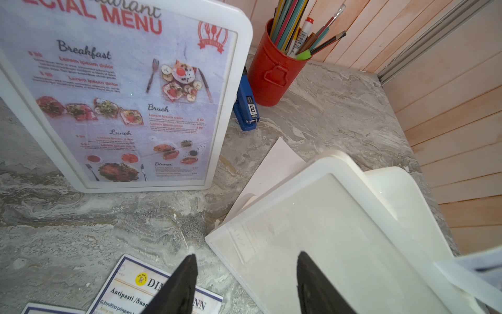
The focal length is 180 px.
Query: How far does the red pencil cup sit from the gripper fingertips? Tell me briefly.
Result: Roughly 0.284 m.
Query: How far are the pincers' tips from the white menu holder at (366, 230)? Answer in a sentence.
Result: I estimate 0.075 m.
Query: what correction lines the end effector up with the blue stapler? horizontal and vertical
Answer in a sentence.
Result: Jog 0.003 m to the left and 0.027 m up.
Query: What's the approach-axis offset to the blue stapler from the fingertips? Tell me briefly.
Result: Close to 0.260 m.
